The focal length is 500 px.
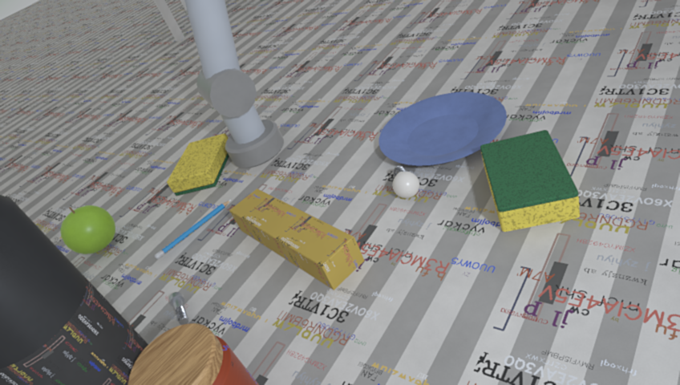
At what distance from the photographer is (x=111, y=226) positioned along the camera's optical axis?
2.291 ft

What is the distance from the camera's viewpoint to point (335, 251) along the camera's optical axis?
48.7cm

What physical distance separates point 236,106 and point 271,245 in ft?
0.76

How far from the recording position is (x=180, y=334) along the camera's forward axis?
14.59 inches

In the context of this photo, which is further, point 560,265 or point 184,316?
point 184,316

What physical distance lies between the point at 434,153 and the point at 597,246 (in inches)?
9.11

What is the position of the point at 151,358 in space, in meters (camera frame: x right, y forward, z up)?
(-0.137, 0.361, -0.121)

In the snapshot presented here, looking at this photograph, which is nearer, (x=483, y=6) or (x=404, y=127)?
(x=404, y=127)

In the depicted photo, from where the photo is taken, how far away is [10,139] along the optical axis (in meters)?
1.29

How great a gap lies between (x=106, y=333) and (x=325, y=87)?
2.014 feet

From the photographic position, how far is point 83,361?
353mm

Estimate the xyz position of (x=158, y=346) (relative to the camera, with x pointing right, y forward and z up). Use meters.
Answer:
(-0.135, 0.369, -0.114)

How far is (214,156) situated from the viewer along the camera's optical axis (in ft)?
2.49

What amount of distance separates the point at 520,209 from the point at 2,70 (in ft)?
7.92

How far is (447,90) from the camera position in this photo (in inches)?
28.89

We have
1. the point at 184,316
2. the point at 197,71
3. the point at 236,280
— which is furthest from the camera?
the point at 197,71

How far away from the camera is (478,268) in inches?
18.11

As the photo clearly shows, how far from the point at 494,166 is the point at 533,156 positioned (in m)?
0.04

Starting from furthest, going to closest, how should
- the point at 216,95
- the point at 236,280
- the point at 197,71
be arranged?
the point at 197,71
the point at 216,95
the point at 236,280

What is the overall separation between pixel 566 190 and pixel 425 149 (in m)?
0.21

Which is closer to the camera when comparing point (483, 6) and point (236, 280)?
point (236, 280)

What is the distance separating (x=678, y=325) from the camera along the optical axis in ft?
1.18

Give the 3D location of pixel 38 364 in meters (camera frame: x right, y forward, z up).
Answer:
(-0.203, 0.334, -0.115)
